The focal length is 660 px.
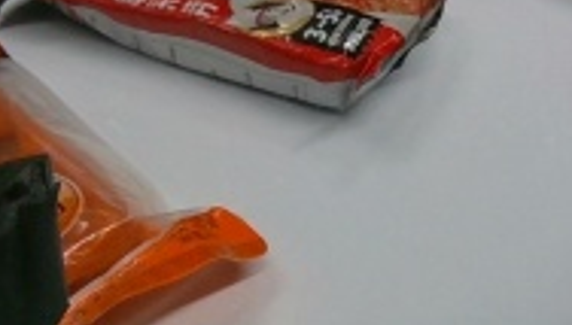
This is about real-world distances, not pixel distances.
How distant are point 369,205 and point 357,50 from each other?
0.213ft

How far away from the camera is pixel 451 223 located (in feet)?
0.791

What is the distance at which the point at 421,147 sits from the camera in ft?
0.911

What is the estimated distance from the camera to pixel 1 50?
0.300 m

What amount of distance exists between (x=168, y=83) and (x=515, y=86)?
16.9 centimetres

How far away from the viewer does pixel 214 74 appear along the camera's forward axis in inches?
11.94

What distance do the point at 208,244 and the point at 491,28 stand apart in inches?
9.83

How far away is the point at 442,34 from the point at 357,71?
12.1 centimetres

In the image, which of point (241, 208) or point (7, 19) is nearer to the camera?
point (241, 208)

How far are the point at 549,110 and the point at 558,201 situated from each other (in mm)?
70

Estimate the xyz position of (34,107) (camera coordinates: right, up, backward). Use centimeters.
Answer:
(-9.9, 2.2, -26.5)

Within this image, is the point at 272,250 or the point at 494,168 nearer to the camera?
the point at 272,250

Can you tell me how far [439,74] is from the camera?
32.7cm

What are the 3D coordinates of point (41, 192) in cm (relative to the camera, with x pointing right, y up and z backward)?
(-3.1, -0.4, -8.4)

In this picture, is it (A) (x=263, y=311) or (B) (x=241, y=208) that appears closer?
(A) (x=263, y=311)

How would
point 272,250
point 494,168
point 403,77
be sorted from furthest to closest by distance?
1. point 403,77
2. point 494,168
3. point 272,250

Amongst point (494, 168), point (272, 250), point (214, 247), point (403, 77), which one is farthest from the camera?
point (403, 77)

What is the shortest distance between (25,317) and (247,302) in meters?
0.129

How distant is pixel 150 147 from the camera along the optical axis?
0.865ft

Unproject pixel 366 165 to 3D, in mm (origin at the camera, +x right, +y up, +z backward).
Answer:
(33, -1, -265)

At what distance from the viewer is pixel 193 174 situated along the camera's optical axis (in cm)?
25.2

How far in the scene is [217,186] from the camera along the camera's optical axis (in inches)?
9.75

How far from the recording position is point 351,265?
221 mm
